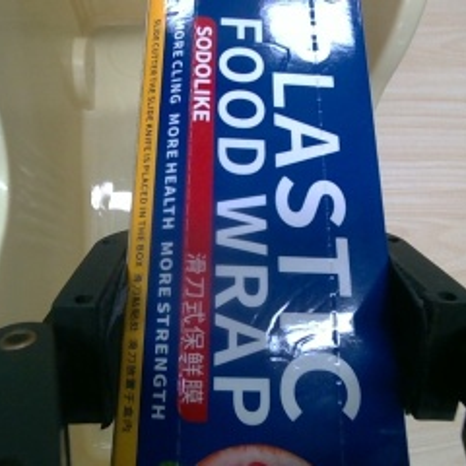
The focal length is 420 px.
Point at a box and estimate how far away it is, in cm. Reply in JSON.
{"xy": [259, 383], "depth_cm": 7.9}
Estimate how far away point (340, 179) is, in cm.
9.3
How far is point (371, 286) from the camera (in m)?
0.086
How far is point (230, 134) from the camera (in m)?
0.096
